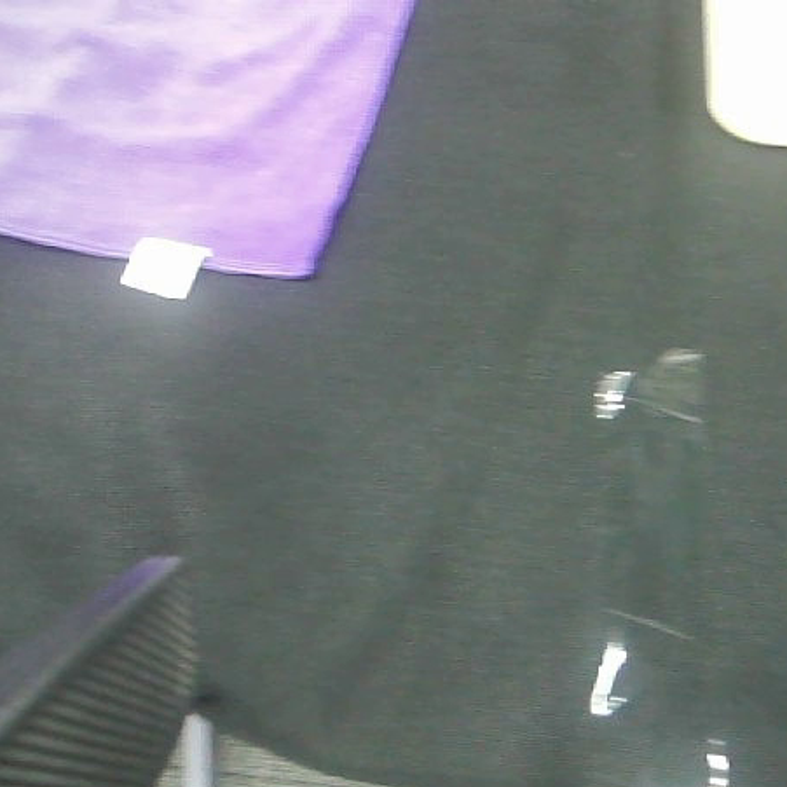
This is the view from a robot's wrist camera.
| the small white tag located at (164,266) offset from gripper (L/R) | 0.153 metres to the left |
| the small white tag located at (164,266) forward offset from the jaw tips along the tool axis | 0.314 metres |
